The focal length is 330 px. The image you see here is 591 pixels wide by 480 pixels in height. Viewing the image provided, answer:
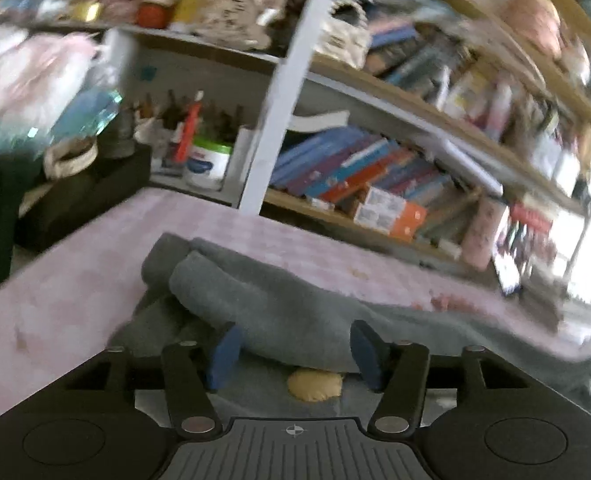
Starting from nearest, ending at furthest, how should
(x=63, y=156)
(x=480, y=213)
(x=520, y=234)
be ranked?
(x=63, y=156) < (x=480, y=213) < (x=520, y=234)

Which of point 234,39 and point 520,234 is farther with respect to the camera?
point 520,234

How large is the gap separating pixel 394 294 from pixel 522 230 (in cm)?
60.3

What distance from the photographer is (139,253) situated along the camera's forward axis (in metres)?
0.328

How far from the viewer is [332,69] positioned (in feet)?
1.856

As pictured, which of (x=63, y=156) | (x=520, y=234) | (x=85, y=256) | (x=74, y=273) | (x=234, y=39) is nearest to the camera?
(x=74, y=273)

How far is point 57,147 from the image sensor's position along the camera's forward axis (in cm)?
36.8

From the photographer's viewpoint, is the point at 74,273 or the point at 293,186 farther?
the point at 293,186

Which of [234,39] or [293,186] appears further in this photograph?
[293,186]

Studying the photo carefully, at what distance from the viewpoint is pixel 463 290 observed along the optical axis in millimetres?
621

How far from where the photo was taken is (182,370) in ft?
0.262

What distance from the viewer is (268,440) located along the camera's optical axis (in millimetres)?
54

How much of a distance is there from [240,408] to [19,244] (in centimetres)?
31.8

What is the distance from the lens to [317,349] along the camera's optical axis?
219 millimetres

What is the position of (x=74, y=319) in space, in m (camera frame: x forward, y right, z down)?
(0.201, -0.165, 0.058)

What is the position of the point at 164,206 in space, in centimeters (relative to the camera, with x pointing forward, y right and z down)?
(48.9, -20.5, -5.3)

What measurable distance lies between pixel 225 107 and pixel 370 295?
0.604m

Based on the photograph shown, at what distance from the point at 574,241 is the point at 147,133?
46.63 inches

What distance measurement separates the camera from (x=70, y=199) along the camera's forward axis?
34.1cm

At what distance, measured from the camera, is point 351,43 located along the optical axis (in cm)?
53.3

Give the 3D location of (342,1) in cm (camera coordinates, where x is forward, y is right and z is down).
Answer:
(51.2, 9.1, -46.3)

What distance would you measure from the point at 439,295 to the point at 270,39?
56.5cm

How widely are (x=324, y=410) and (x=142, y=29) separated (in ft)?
2.351
